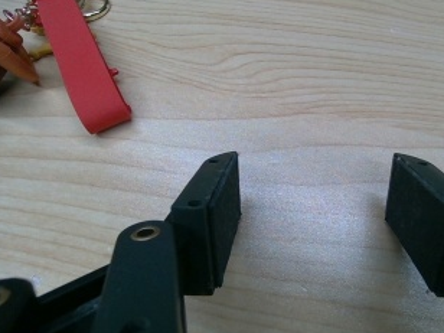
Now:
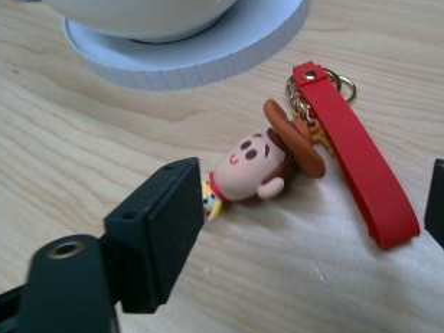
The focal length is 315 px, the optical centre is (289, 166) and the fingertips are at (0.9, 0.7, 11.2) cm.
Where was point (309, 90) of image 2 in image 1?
[44, 3]
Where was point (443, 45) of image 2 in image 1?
out of view
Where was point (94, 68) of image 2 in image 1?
out of view
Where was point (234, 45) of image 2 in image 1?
out of view
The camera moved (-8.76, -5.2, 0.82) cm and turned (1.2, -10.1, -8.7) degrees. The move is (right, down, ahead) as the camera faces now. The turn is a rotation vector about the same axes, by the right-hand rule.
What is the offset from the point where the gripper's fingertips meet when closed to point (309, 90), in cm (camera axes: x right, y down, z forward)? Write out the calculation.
Match in image 1: (44, 3)
Lens distortion: small
Corrected for the turn = (44, 3) rotated by (-1.2, 10.1, 8.7) degrees = (148, 0)
Shift in x = 148 - 309 = -161 px
Pixels from centre = 148 - 289 = -141 px
Depth = (focal length * move right - pixels from centre * move ahead) / shift = (315 * (-8.76) - (-141) * 0.82) / (-161) = (-2759.4 - (-115.62)) / (-161) = -2643.78 / (-161) = 16.4 cm
Right of the camera = (x - centre x) * depth / focal length = (309 - 289) * 16.4 / 315 = 1.0 cm
Down from the camera = (y - centre y) * depth / focal length = (90 - 166) * 16.4 / 315 = -4.0 cm
From the fingertips = (right, down, depth) - fingertips = (1.0, -4.0, 16.4) - (0.9, 0.7, 11.2) = (0.1, -4.7, 5.2) cm
Would the fingertips close on that exact spot? no
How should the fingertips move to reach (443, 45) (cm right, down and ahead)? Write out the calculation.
Match in image 1: out of view, so can't triangulate
Depth by eye ~ 18.7 cm
Right of the camera = (x - centre x) * depth / focal length = (443 - 289) * 18.7 / 315 = 9.1 cm
Down from the camera = (y - centre y) * depth / focal length = (45 - 166) * 18.7 / 315 = -7.2 cm
From the fingertips = (right, down, depth) - fingertips = (9.1, -7.2, 18.7) - (0.9, 0.7, 11.2) = (8.2, -7.9, 7.5) cm
Would the fingertips close on that exact spot? no
